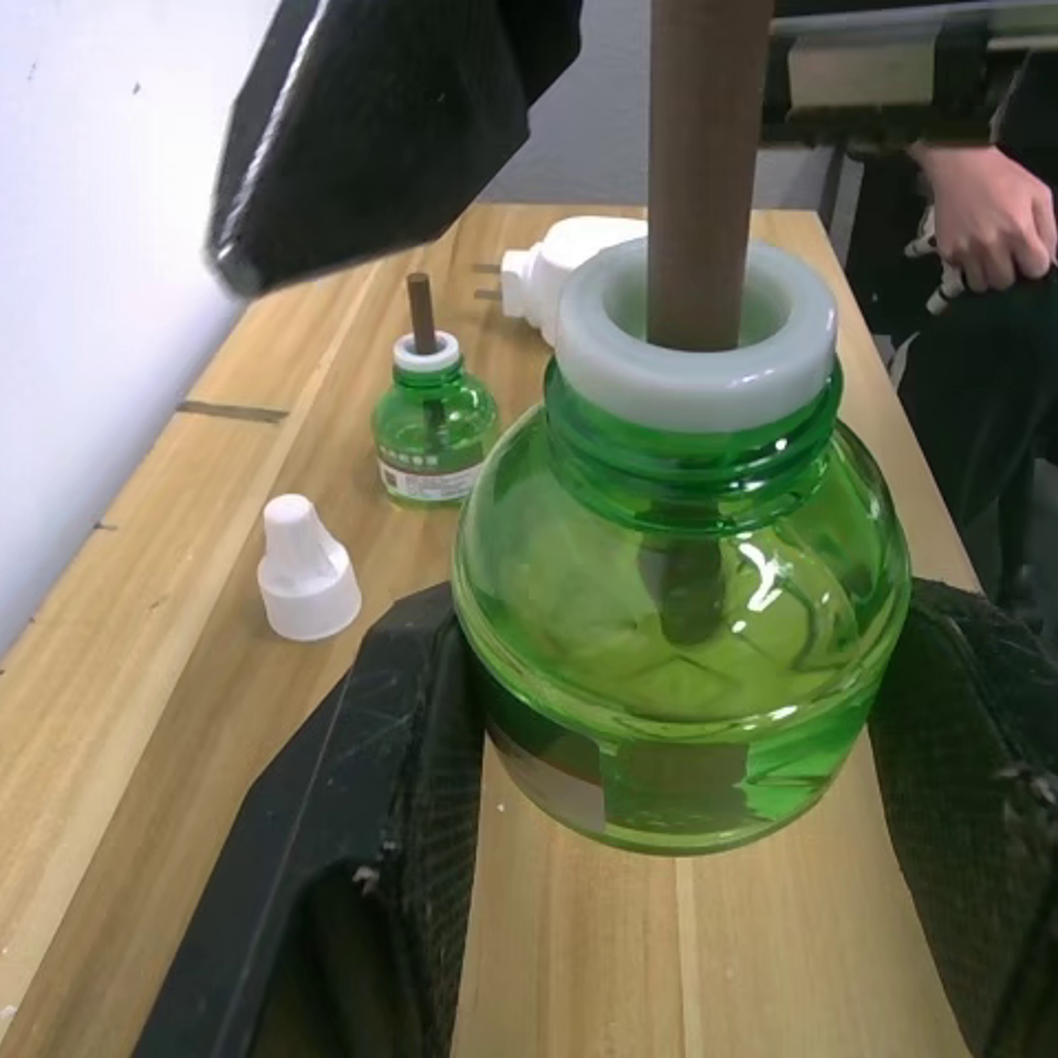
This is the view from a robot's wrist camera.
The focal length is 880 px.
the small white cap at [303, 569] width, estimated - 26 mm
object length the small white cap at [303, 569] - 44 mm
